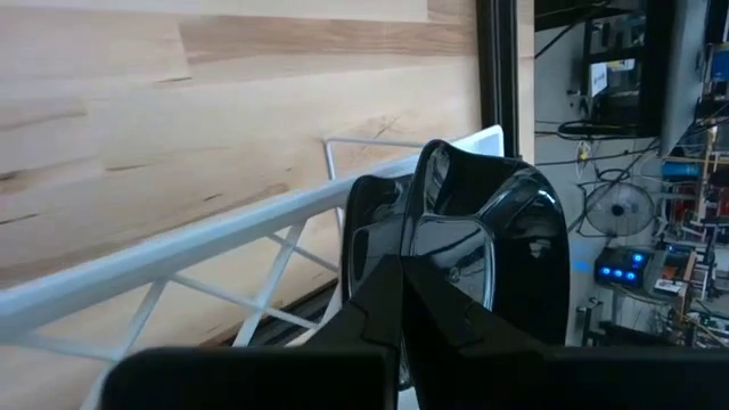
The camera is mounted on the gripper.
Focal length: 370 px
| how much farther the spot at (661, 288) is than the spot at (106, 95) | 3.450 metres |
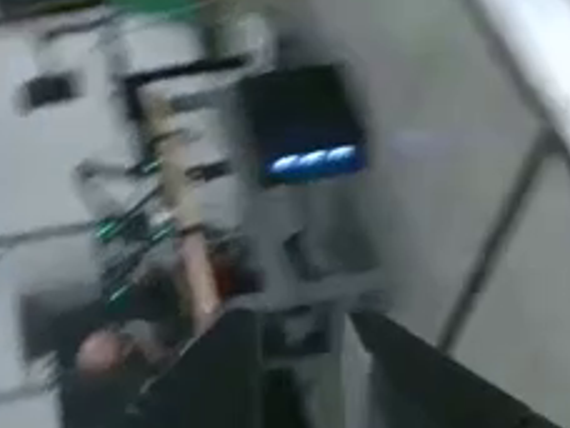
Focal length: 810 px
| how much farther the spot at (158, 224) is than the spot at (513, 216) | 1.299 metres |
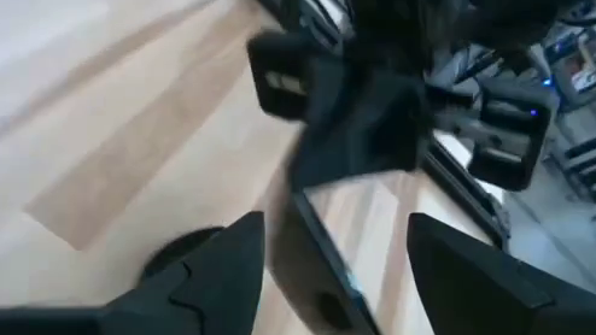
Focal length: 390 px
| how much farther the spot at (431, 316) is than the spot at (496, 317) | 0.025 metres |
